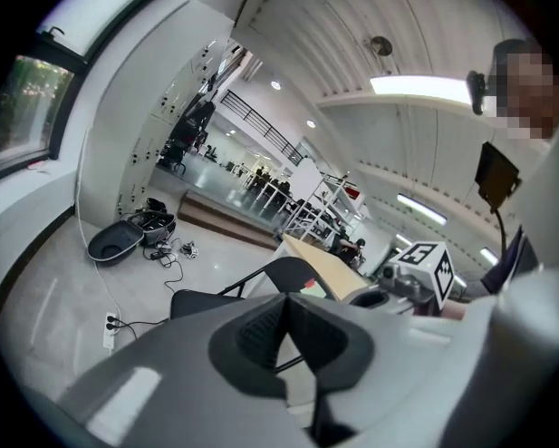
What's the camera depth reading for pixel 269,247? 2.48 m
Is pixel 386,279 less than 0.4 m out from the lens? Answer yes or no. yes
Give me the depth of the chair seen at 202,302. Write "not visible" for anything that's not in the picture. 0.50 m
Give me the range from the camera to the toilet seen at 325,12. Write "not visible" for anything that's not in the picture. not visible
